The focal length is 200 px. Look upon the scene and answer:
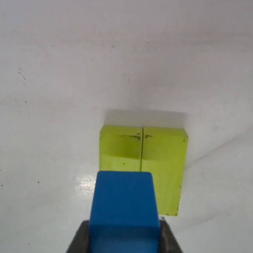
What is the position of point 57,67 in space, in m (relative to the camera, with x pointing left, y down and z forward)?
(0.049, -0.039, 0.138)

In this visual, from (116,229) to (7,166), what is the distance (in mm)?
129

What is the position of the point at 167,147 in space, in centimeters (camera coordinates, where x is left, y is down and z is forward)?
(-2.7, 1.3, 13.4)

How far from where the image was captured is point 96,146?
0.155 metres

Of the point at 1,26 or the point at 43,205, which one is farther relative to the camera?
the point at 43,205

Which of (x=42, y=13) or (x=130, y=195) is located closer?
(x=130, y=195)

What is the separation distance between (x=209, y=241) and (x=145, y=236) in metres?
0.121

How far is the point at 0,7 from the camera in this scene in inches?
5.07

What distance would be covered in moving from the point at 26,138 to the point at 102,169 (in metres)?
0.067

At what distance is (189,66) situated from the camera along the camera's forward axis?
0.131 m

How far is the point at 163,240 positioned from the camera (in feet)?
0.262

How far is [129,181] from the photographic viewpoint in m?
0.102

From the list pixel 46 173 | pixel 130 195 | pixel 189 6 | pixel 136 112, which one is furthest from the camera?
pixel 46 173

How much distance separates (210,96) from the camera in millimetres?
136

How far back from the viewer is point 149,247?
0.280 feet

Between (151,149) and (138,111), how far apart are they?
0.028m

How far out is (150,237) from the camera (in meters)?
0.083
